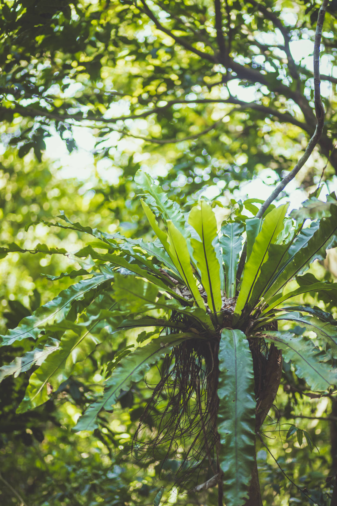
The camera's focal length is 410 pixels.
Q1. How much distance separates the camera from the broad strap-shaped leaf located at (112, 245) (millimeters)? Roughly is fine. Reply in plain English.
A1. From the viewpoint of this photo, the broad strap-shaped leaf located at (112, 245) is 1187 mm away.

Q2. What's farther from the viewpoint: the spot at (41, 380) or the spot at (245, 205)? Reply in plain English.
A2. As for the spot at (41, 380) and the spot at (245, 205), the farther away is the spot at (245, 205).

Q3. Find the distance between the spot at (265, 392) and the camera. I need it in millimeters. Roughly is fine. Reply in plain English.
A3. The range from the camera to the spot at (265, 392) is 1101 mm.

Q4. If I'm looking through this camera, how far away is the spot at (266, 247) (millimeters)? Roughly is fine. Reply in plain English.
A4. The photo places the spot at (266, 247) at a depth of 1070 mm.

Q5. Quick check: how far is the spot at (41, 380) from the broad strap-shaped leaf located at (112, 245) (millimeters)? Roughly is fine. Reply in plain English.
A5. The 3D distance between the spot at (41, 380) and the broad strap-shaped leaf located at (112, 245) comes to 413 mm.

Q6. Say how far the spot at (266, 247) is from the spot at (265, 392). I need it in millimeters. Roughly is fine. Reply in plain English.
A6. The estimated distance from the spot at (265, 392) to the spot at (266, 247) is 388 mm.

